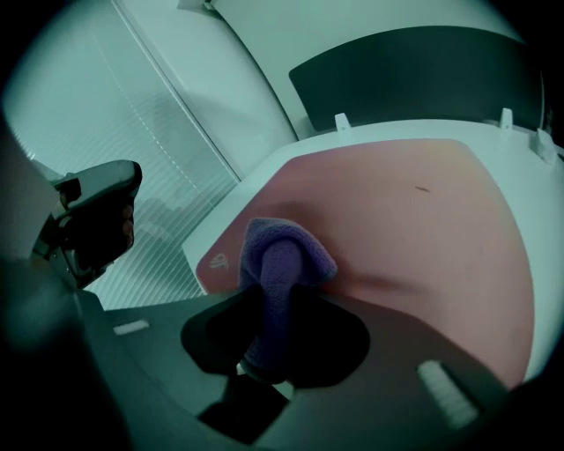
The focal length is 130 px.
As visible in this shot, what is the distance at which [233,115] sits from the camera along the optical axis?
44.9cm

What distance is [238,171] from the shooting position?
0.521 meters

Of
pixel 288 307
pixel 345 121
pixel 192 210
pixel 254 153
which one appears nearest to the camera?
pixel 288 307

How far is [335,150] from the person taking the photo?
294 millimetres

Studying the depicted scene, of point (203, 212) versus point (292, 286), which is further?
point (203, 212)

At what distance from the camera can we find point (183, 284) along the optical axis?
0.433m

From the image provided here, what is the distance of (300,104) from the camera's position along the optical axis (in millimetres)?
510

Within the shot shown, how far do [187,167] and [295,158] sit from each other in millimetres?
384

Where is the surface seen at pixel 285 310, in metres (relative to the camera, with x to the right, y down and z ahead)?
(0.003, 0.064, 0.088)

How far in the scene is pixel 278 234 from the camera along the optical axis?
0.107 metres

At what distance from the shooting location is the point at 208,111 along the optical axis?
378mm

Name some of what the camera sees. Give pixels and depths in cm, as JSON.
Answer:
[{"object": "purple cloth", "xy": [285, 258], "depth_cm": 10.1}]

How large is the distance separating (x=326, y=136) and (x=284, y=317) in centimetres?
53.2

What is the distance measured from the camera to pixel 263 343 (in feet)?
0.272

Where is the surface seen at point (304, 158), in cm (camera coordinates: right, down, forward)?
(6.4, -18.0, 34.8)

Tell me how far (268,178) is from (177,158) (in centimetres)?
34.1

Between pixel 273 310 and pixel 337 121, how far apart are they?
52.8 cm

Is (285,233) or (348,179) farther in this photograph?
(348,179)
